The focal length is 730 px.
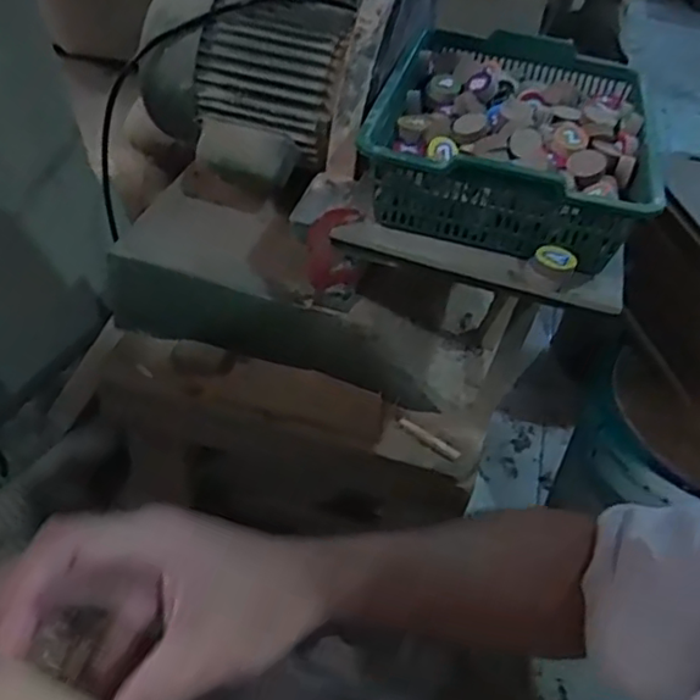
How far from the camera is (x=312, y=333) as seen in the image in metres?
0.808

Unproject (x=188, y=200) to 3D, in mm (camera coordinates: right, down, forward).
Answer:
(-202, -187, 912)

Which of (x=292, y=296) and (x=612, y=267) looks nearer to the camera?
(x=612, y=267)

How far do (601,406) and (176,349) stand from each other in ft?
1.659

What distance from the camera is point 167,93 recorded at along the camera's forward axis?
0.766 metres

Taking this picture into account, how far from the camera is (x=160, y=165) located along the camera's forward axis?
5.439ft

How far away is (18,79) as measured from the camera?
3.730ft

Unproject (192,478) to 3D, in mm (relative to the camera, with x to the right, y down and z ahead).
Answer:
(-206, 168, 953)

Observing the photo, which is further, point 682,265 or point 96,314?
point 96,314

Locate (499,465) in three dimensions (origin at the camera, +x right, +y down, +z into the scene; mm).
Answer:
(256, 197, 1249)

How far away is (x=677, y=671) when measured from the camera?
0.333 metres

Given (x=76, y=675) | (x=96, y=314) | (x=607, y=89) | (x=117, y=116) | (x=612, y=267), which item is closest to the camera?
(x=76, y=675)

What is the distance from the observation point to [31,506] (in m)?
1.015

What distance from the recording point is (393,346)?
0.796m

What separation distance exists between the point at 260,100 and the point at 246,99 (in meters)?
0.014

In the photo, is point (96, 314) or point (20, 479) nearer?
point (20, 479)

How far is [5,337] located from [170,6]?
63.4 centimetres

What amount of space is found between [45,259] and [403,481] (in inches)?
29.14

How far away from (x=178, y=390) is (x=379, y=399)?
22.9cm

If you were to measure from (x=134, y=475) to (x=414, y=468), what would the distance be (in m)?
0.395

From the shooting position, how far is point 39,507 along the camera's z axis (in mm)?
1019

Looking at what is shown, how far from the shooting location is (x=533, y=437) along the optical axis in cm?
128.8

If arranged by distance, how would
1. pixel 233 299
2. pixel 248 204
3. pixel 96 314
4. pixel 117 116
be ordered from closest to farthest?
pixel 233 299, pixel 248 204, pixel 96 314, pixel 117 116
